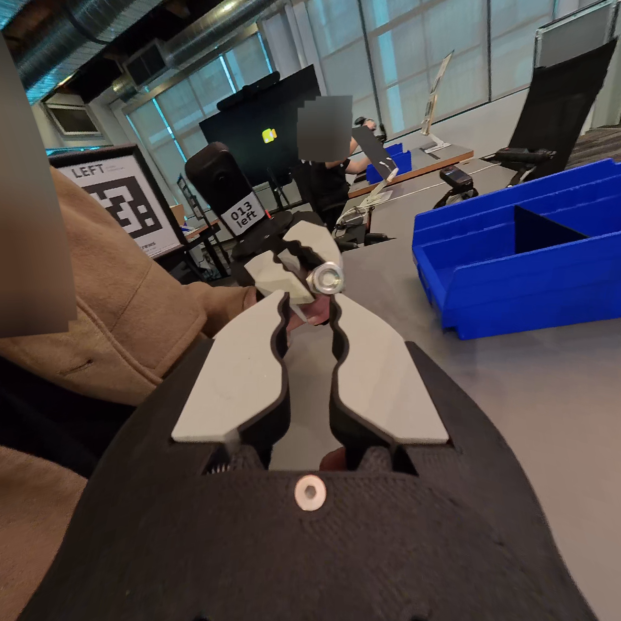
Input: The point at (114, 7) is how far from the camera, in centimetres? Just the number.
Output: 248.5
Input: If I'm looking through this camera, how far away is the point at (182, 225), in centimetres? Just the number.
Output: 272.7
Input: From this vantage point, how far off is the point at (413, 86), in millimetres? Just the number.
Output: 3962
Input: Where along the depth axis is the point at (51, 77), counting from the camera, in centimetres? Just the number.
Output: 299.2
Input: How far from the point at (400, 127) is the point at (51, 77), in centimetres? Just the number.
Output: 462.9
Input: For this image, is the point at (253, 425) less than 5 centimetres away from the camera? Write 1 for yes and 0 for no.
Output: 0
